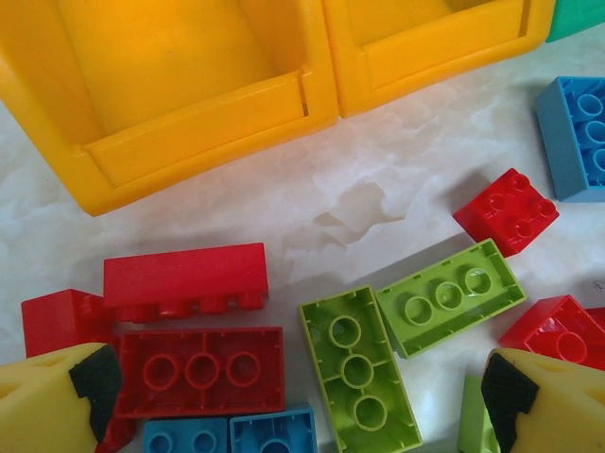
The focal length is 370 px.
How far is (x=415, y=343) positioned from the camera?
0.165 meters

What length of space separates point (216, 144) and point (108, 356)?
0.311ft

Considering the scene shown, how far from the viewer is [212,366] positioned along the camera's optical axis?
0.150 metres

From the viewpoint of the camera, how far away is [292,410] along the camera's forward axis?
145mm

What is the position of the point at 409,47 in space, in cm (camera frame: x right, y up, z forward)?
(5.2, 8.3, 16.9)

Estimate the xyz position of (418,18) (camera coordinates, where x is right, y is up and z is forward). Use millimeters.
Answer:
(75, 130, 226)

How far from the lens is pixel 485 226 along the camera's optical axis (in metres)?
0.177

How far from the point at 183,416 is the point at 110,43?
0.666 feet

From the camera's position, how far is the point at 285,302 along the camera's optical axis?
17.6cm

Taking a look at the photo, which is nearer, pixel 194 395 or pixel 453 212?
pixel 194 395

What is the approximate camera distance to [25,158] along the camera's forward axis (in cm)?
19.1

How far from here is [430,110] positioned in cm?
21.1

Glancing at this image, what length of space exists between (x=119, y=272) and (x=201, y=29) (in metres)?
0.153

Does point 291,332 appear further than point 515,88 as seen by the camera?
No

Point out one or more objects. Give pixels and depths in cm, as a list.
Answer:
- red brick (198, 371): 14.8 cm
- lime brick (357, 378): 15.2 cm

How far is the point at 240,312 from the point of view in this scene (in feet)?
0.569

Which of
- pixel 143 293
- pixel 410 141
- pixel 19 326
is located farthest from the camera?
pixel 410 141

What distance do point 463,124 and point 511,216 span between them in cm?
6.5
